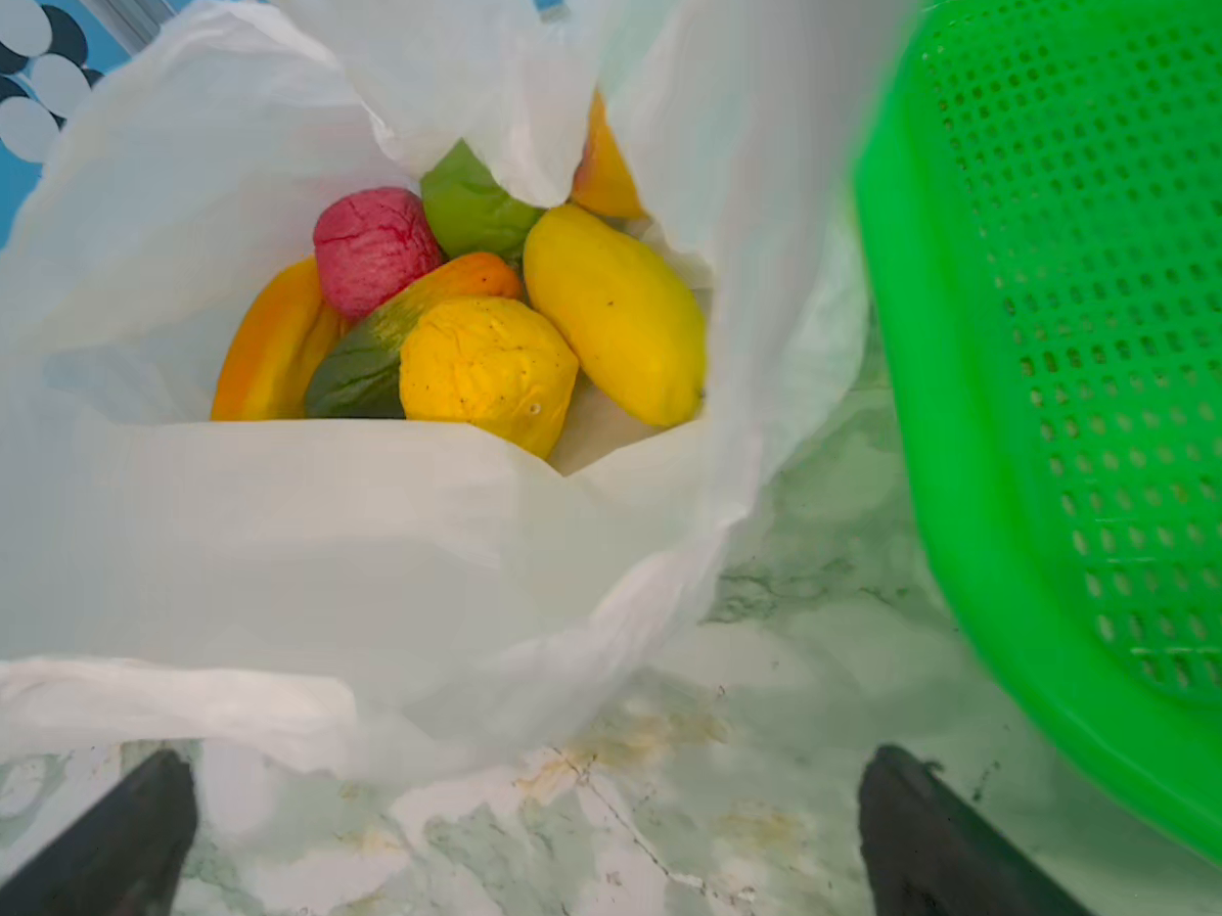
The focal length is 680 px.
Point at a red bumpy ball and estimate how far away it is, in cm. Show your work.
Pixel: (374, 245)
Endpoints: (320, 280), (422, 210)
Size in the image = √((422 - 320)² + (280 - 210)²) = 124 px
Actual size ≈ 5.7 cm
Distance from the camera = focal length × actual size / size in the image = 680 × 5.7 / 124 = 31.3 cm
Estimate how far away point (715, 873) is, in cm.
21.1
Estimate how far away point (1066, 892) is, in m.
0.065
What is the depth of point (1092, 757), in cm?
11.9
